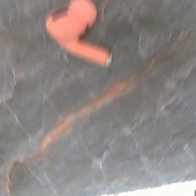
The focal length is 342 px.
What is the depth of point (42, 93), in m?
0.165
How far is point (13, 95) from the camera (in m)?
0.168
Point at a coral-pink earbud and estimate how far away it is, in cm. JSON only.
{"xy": [77, 34], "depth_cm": 14.6}
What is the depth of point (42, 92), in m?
0.165
